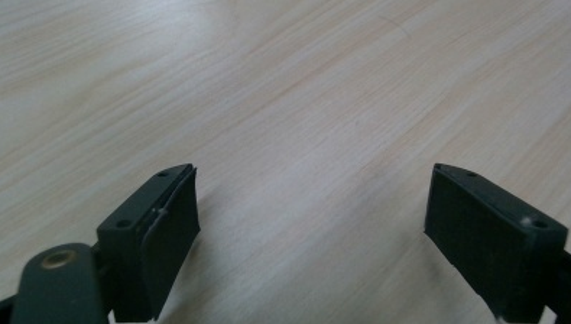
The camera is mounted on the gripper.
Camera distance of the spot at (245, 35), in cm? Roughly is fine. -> ~15 cm
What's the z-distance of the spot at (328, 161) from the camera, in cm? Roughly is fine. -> ~12 cm
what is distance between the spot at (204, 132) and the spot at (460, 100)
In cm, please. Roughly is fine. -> ~11 cm
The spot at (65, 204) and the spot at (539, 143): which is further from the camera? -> the spot at (539, 143)
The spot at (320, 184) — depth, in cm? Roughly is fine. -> ~12 cm
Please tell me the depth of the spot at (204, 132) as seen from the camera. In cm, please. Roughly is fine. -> ~12 cm
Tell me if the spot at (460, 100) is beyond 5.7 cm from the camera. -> yes
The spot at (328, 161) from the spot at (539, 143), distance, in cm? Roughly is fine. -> ~9 cm
